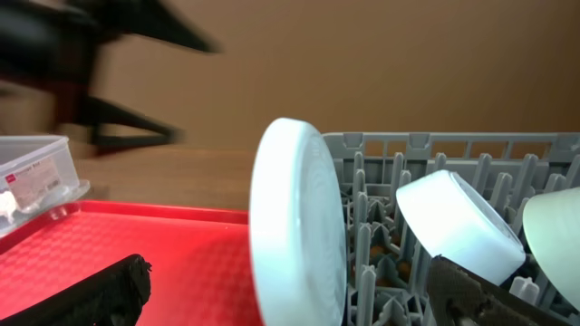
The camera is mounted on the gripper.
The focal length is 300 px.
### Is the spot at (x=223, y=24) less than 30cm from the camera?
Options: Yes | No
No

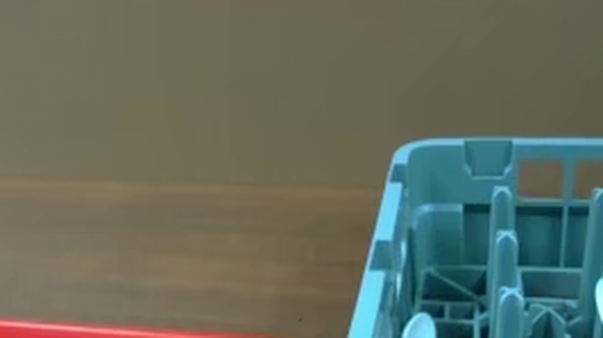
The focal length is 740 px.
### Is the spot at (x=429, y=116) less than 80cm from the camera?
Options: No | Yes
Yes

